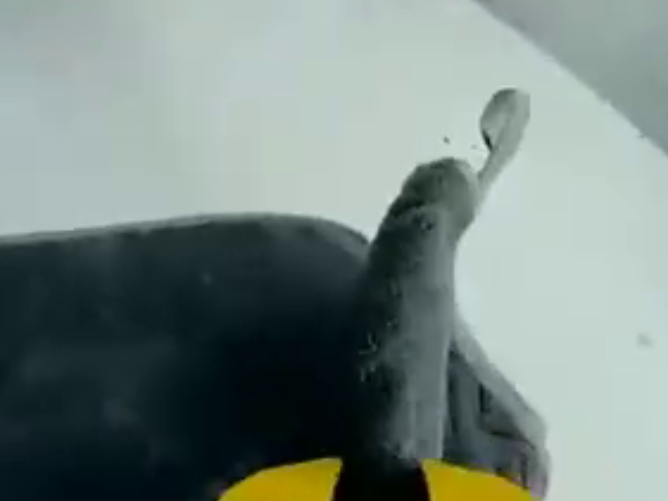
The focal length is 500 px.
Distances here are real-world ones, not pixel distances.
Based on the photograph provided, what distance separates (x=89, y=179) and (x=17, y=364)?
0.115 meters

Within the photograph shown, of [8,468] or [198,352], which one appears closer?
[8,468]

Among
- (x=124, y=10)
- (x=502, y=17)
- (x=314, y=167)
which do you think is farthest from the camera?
(x=502, y=17)

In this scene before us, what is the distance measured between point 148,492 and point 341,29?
50.0 centimetres

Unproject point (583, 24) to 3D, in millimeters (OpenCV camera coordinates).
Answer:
(1302, -1188, 2215)

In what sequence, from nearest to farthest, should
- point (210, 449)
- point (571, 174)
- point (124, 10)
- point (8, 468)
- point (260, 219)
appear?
1. point (8, 468)
2. point (210, 449)
3. point (260, 219)
4. point (124, 10)
5. point (571, 174)

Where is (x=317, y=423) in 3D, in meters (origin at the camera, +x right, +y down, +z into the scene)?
(-0.007, 0.068, 0.188)

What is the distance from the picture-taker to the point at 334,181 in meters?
0.311

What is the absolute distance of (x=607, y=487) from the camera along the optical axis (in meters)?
0.213

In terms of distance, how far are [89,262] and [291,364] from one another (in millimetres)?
98

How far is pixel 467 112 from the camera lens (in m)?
0.479

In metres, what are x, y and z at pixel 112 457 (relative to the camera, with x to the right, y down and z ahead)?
(-0.076, 0.070, 0.149)

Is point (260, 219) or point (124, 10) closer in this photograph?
point (260, 219)

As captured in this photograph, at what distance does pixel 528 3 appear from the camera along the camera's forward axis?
235.4 centimetres

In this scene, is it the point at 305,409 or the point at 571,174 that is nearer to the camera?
the point at 305,409

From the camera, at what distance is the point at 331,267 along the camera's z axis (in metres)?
0.253

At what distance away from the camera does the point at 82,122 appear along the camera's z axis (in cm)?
26.6

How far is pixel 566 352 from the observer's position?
279 mm

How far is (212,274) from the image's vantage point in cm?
22.2

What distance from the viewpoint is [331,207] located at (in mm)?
292

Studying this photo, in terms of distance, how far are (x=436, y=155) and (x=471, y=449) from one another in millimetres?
251

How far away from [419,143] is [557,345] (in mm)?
195

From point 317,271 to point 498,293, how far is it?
0.387 feet
